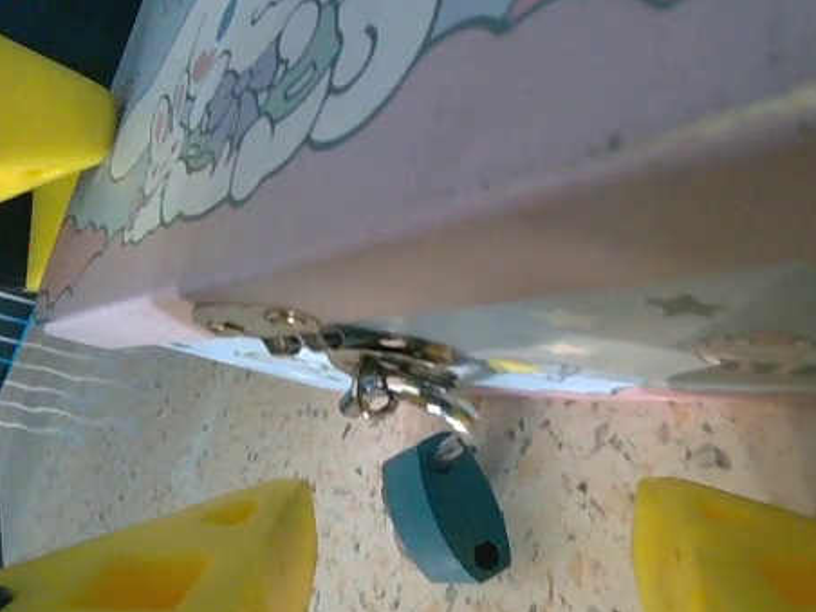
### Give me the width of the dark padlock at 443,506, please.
1.8 cm

